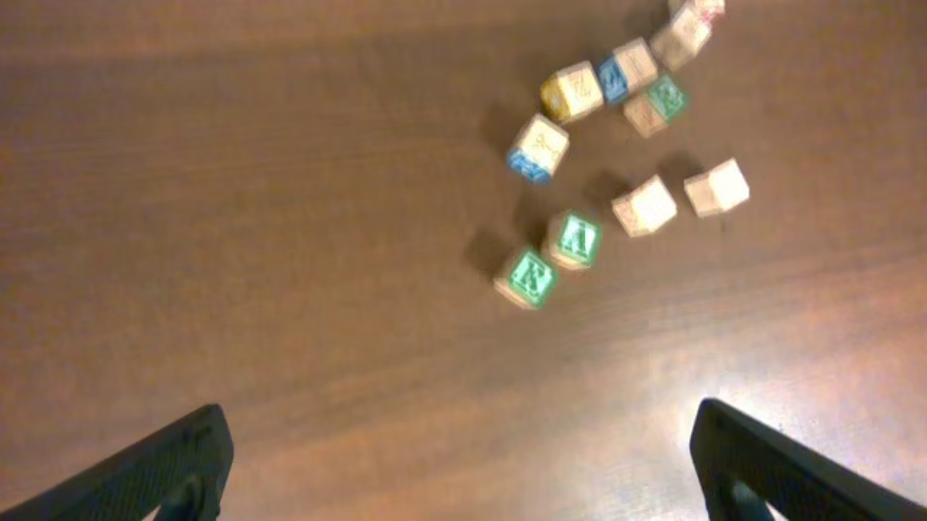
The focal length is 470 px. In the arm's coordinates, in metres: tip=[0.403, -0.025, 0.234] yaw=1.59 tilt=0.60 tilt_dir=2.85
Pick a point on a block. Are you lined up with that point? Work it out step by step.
Block: at (542, 142)
Where the gripper would land if lowered straight down: (390, 345)
Gap right in the image ≈ 0.103 m
Gap up in the image ≈ 0.146 m
Image right, in the arm's axes = (cos(yaw), sin(yaw)) = (cos(1.59), sin(1.59)) = (-0.019, 1.000)
Image up, in the arm's axes = (-sin(yaw), cos(yaw)) = (-1.000, -0.019)
Move = gap right · image right + gap up · image up = 0.103 · (-0.019, 1.000) + 0.146 · (-1.000, -0.019) = (-0.148, 0.100) m
Target = tip + move = (0.403, -0.025) + (-0.148, 0.100) = (0.255, 0.075) m
Distance to move = √((-0.148)² + 0.100²) = 0.179 m
Lined up (within 0.02 m)? 0.179 ≥ 0.02, so no
